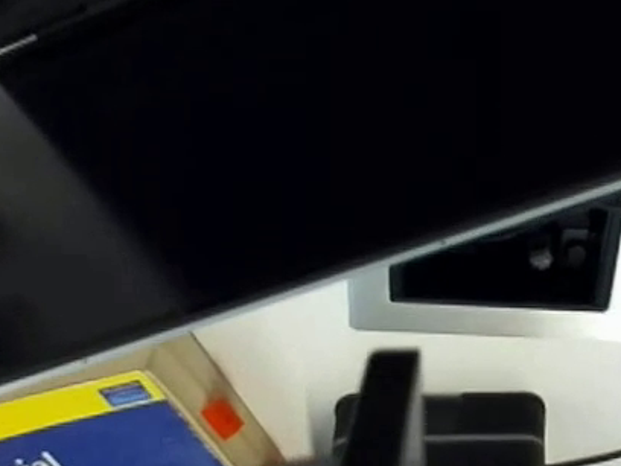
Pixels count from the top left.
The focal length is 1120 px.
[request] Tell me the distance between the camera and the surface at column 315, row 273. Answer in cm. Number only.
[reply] 28.3
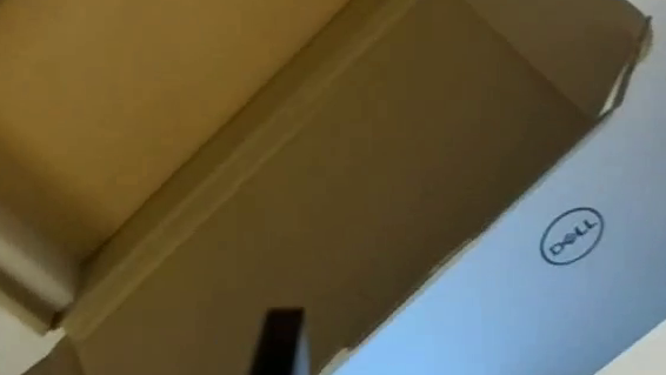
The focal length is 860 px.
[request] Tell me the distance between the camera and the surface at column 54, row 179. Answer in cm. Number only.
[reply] 42.9
